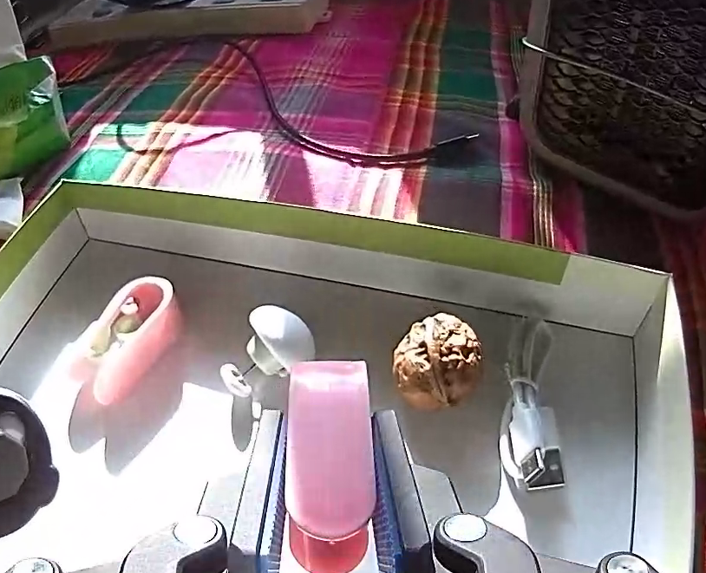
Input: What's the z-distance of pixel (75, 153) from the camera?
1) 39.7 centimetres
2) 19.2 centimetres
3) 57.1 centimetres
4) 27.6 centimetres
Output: 4
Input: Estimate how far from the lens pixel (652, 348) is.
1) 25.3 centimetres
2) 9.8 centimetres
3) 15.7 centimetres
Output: 3
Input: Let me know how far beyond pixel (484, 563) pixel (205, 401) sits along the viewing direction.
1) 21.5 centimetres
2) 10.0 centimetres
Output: 2
